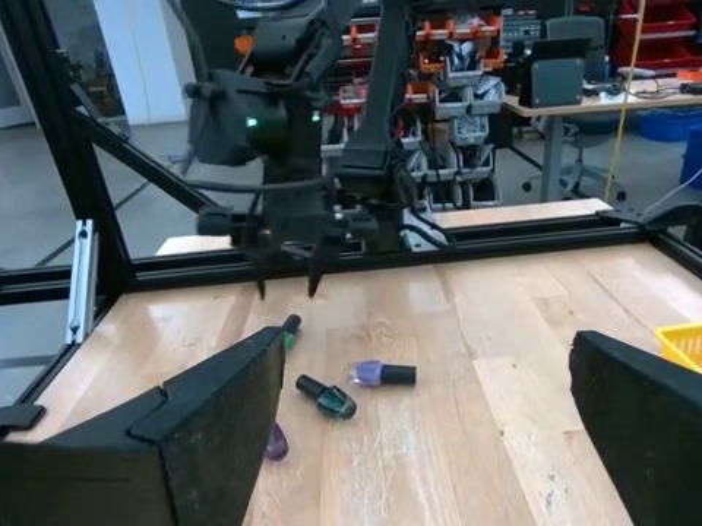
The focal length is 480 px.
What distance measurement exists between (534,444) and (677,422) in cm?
31.7

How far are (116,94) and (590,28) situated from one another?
464.9 cm

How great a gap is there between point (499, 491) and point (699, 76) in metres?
2.716

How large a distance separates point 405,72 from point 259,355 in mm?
585

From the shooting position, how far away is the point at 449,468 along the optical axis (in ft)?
1.117

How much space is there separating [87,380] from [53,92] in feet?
1.030

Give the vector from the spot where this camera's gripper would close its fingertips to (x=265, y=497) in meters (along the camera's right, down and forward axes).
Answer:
(-0.077, 0.148, 0.228)

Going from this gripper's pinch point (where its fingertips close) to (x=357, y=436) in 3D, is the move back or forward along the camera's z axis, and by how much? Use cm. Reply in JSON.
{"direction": "forward", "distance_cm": 27.0}

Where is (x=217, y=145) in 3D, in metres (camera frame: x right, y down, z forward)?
(-0.110, -0.097, 0.396)

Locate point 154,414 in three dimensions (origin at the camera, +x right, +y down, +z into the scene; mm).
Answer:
(-27, 21, 66)

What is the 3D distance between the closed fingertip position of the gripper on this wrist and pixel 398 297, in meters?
0.456

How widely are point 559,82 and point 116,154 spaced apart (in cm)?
196.1

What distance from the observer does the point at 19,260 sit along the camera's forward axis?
2766mm

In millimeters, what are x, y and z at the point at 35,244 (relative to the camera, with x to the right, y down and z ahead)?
(-1906, -110, 2938)

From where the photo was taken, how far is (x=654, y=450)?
0.241 feet

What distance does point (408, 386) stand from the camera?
1.392ft

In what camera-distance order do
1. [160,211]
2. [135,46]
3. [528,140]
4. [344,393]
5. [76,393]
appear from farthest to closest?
[135,46], [528,140], [160,211], [76,393], [344,393]

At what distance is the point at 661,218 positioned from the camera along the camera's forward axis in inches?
24.18

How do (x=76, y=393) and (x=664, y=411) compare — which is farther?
(x=76, y=393)

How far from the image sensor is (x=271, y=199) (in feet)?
1.457

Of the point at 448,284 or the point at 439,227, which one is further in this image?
the point at 439,227

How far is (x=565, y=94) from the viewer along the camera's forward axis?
2005mm

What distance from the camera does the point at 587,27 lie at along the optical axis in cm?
238.7

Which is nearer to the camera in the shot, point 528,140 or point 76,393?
point 76,393

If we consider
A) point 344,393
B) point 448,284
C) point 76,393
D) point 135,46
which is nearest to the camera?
point 344,393

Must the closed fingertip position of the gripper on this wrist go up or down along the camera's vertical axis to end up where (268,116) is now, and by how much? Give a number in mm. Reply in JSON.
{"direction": "up", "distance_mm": 143}

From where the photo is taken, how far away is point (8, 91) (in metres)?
5.541
